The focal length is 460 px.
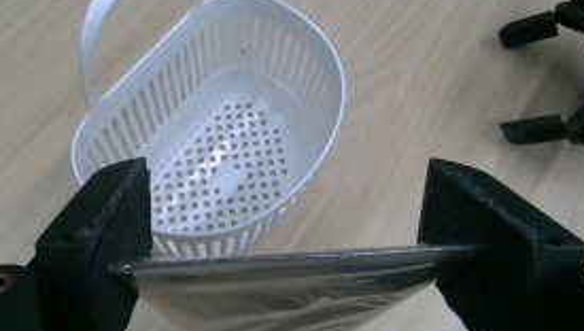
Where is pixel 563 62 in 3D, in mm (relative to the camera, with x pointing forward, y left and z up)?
(426, -236, 91)

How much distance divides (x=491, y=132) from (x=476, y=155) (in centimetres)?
2.7

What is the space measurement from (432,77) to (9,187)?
344 mm

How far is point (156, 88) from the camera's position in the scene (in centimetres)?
27.5

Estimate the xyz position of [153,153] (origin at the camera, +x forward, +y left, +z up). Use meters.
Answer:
(0.317, 0.098, 0.008)

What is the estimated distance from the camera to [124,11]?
0.385 m

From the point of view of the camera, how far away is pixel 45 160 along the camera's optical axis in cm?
32.1

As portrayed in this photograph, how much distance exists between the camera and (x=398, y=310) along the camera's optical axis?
0.316m

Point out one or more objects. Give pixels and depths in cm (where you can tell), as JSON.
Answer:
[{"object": "clear pouch", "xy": [275, 304]}, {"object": "perforated white basket", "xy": [221, 136], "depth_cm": 34.7}]

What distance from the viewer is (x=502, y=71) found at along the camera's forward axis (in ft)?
1.357

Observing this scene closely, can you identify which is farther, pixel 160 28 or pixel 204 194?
pixel 160 28

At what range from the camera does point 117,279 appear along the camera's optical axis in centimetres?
7.7

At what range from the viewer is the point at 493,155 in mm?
377

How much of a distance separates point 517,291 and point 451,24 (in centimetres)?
39.7

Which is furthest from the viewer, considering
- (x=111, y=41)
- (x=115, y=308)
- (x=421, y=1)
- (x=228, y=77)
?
(x=421, y=1)

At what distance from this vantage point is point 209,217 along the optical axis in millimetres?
319

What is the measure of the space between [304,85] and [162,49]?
10.1cm

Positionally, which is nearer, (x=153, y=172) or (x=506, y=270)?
(x=506, y=270)
